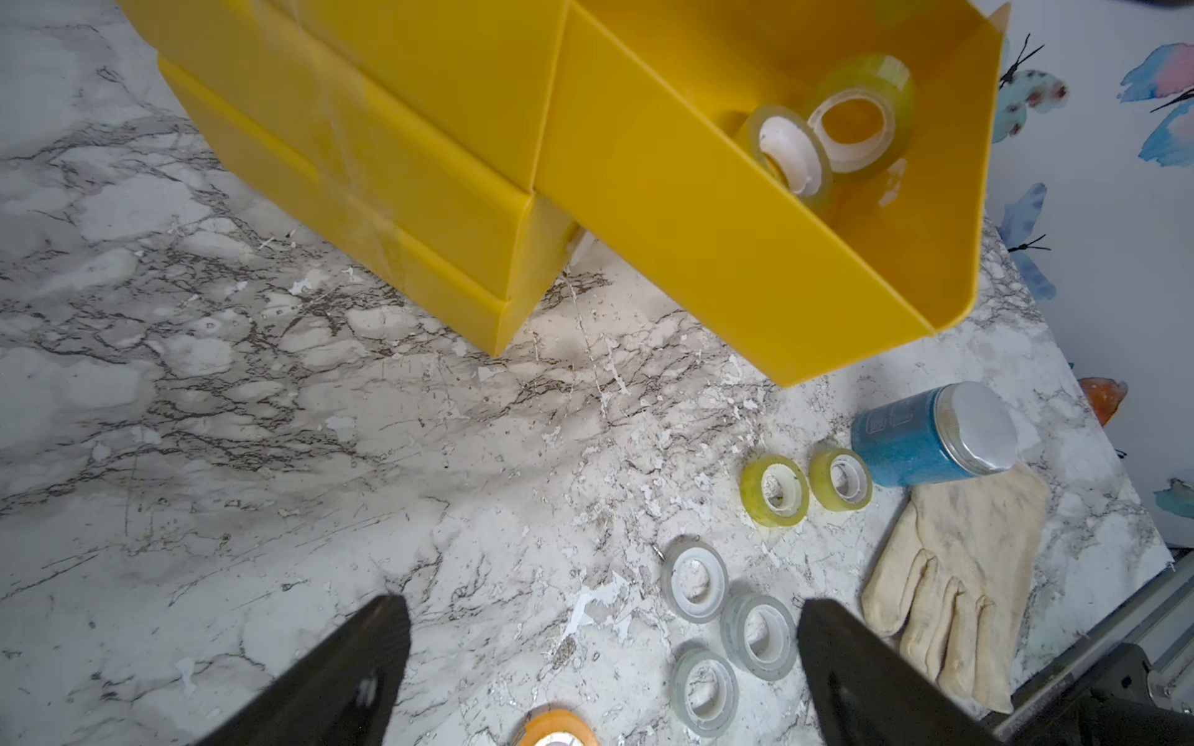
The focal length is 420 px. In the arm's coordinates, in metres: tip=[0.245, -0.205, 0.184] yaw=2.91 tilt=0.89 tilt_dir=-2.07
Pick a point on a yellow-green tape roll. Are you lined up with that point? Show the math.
Yellow-green tape roll: pixel (773, 475)
Where the gripper would land if lowered vertically: (509, 582)
Error right in the picture ≈ 0.194 m
Error up in the picture ≈ 0.068 m
Picture right, in the arm's axes = (cos(yaw), sin(yaw)) = (cos(2.91), sin(2.91)) = (-0.973, 0.230)
Picture up, in the arm's axes = (-sin(yaw), cos(yaw)) = (-0.230, -0.973)
Move = error right · picture right + error up · picture up = 0.194 · (-0.973, 0.230) + 0.068 · (-0.230, -0.973) = (-0.204, -0.022) m
Goal = tip + move = (0.245, -0.205) + (-0.204, -0.022) = (0.041, -0.227) m
Length of the move = √((-0.204)² + (-0.022)²) = 0.205 m
Lined up (within 0.02 m)? 0.205 ≥ 0.02, so no
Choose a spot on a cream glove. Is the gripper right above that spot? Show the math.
Cream glove: pixel (951, 579)
Where the gripper would land if lowered vertically: (509, 582)
Error right in the picture ≈ 0.351 m
Error up in the picture ≈ -0.003 m
Picture right, in the arm's axes = (cos(yaw), sin(yaw)) = (cos(2.91), sin(2.91)) = (-0.973, 0.230)
Picture up, in the arm's axes = (-sin(yaw), cos(yaw)) = (-0.230, -0.973)
Move = error right · picture right + error up · picture up = 0.351 · (-0.973, 0.230) + (-0.003) · (-0.230, -0.973) = (-0.341, 0.084) m
Goal = tip + move = (0.245, -0.205) + (-0.341, 0.084) = (-0.096, -0.121) m
Length of the move = √((-0.341)² + 0.084²) = 0.351 m
Lined up (within 0.02 m)? 0.351 ≥ 0.02, so no
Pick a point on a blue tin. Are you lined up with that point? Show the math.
Blue tin: pixel (939, 436)
Where the gripper would land if lowered vertically: (509, 582)
Error right in the picture ≈ 0.280 m
Error up in the picture ≈ 0.086 m
Picture right, in the arm's axes = (cos(yaw), sin(yaw)) = (cos(2.91), sin(2.91)) = (-0.973, 0.230)
Picture up, in the arm's axes = (-sin(yaw), cos(yaw)) = (-0.230, -0.973)
Move = error right · picture right + error up · picture up = 0.280 · (-0.973, 0.230) + 0.086 · (-0.230, -0.973) = (-0.292, -0.019) m
Goal = tip + move = (0.245, -0.205) + (-0.292, -0.019) = (-0.047, -0.224) m
Length of the move = √((-0.292)² + (-0.019)²) = 0.293 m
Lined up (within 0.02 m)? 0.293 ≥ 0.02, so no
